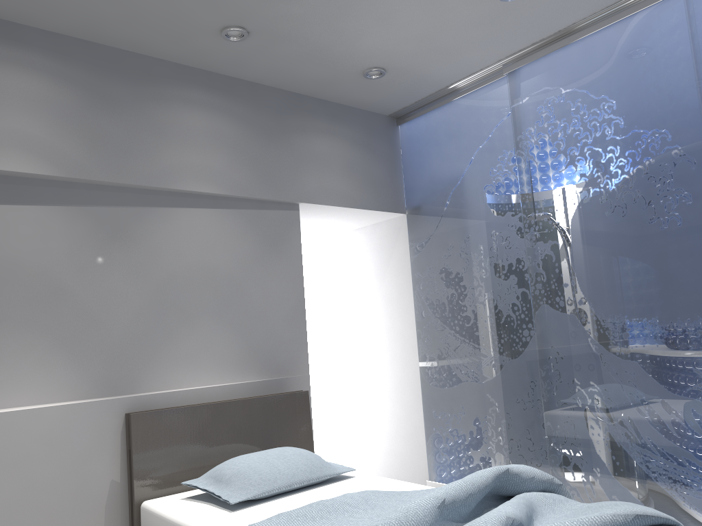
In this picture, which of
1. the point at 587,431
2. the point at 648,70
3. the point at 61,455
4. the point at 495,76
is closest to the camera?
the point at 61,455

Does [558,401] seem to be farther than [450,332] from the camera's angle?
No

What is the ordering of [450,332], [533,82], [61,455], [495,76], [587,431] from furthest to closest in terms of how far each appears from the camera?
[450,332], [495,76], [533,82], [587,431], [61,455]

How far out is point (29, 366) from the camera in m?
2.87

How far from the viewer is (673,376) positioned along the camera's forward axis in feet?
9.77

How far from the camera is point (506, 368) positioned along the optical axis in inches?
149

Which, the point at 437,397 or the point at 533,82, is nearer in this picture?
the point at 533,82

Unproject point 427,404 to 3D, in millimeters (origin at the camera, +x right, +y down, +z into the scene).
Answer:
(542, 1004, 4313)

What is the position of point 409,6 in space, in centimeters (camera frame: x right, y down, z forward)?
(30, -130, 308)

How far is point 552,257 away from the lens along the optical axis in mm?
3518

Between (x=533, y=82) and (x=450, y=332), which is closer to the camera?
(x=533, y=82)

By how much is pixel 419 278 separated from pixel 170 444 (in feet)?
6.97

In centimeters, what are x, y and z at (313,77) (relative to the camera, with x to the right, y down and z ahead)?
(-24, -117, 383)

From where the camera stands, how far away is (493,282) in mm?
3876

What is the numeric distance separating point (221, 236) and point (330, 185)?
2.96 feet

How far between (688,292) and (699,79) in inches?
39.9

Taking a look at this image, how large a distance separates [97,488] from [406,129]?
311 cm

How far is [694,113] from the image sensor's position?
293cm

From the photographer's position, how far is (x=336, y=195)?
4137 millimetres

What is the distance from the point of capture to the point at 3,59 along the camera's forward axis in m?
2.90

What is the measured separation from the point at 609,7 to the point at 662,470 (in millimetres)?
2399

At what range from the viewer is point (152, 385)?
3.21 metres

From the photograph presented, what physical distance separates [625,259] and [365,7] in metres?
1.87
